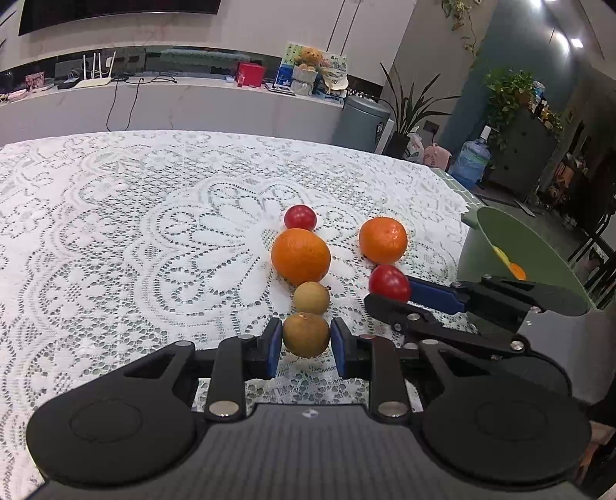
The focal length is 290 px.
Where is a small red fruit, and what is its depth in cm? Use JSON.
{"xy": [300, 215], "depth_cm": 26.5}
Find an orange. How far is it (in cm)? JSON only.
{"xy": [300, 255], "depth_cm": 20.5}
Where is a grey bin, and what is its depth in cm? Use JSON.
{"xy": [362, 122], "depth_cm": 137.0}
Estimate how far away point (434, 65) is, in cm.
166.1
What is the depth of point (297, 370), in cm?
17.4
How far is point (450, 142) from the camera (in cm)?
222.1
